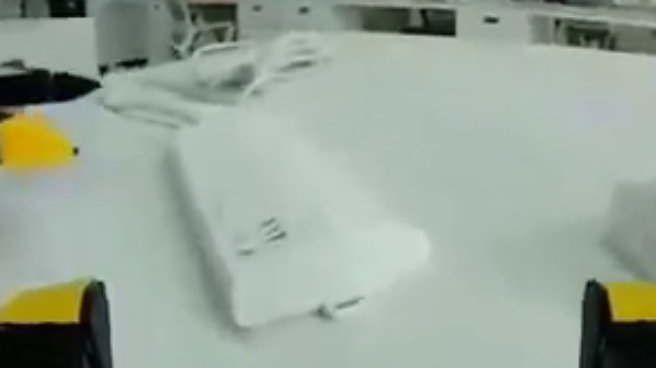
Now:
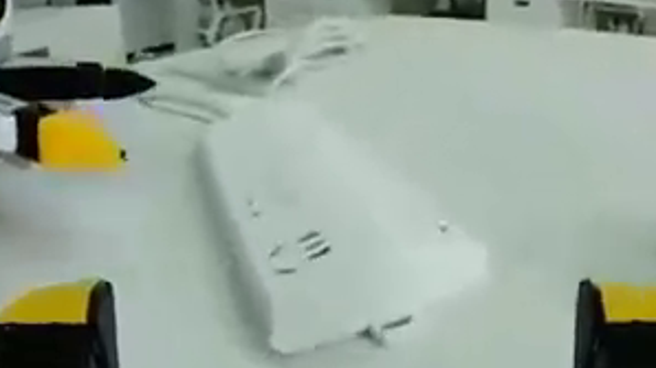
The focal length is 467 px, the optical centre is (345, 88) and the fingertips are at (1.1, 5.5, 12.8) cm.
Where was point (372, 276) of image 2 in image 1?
[325, 260]
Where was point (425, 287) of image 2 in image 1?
[376, 275]
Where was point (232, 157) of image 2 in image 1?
[200, 160]
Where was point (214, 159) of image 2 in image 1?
[183, 162]
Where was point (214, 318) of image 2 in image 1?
[185, 305]
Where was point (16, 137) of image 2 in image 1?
out of view
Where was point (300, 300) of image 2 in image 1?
[260, 280]
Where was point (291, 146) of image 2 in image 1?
[259, 151]
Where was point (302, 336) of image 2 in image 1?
[261, 313]
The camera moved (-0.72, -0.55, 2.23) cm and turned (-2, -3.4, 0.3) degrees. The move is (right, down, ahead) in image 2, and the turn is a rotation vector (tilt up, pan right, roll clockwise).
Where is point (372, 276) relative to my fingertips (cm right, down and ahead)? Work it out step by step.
Same point in image 1: (325, 260)
Lens distortion: small
Corrected for the turn = (325, 260) rotated by (2, 3.4, -0.3) degrees = (354, 242)
Disparity in y = 242 - 276 = -34 px
Pixels from centre = 242 - 88 = 154 px
Depth = (focal length * move down - pixels from centre * move ahead) / disparity = (467 * (-0.55) - 154 * 2.23) / (-34) = (-256.85 - 343.42) / (-34) = -600.27 / (-34) = 17.7 cm
Right of the camera ≈ 1.1 cm
Down from the camera ≈ 7.5 cm
From the fingertips = (right, down, depth) - fingertips = (1.1, 7.5, 17.7) - (1.1, 5.5, 12.8) = (0.0, 2.0, 4.9) cm
Would the fingertips close on that exact spot? no
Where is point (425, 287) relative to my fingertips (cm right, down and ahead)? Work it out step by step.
Same point in image 1: (376, 275)
Lens distortion: too large to triangulate
Depth by eye ≈ 17.2 cm
Right of the camera ≈ 3.2 cm
Down from the camera ≈ 7.9 cm
From the fingertips = (right, down, depth) - fingertips = (3.2, 7.9, 17.2) - (1.1, 5.5, 12.8) = (2.1, 2.4, 4.4) cm
Would the fingertips close on that exact spot? no
